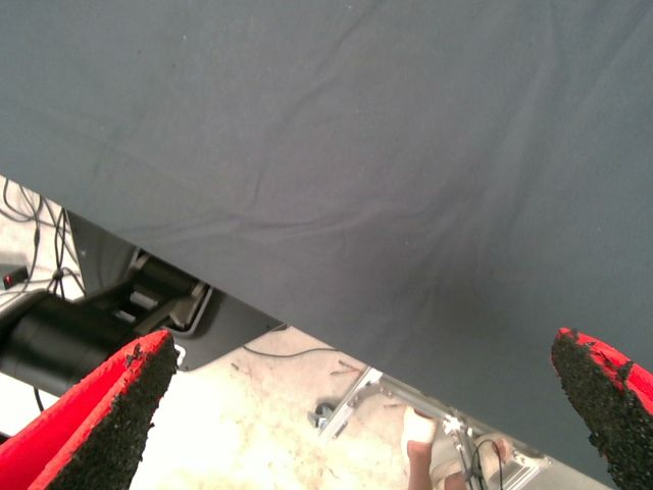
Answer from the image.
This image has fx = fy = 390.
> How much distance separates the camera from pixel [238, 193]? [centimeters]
31.0 centimetres, roughly.
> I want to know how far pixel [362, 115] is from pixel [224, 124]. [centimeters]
Somewhere around 10.2 centimetres.
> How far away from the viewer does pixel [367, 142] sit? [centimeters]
Its depth is about 29.0 centimetres.
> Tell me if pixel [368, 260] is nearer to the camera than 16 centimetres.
No
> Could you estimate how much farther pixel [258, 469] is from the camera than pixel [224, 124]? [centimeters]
Approximately 119.1 centimetres.
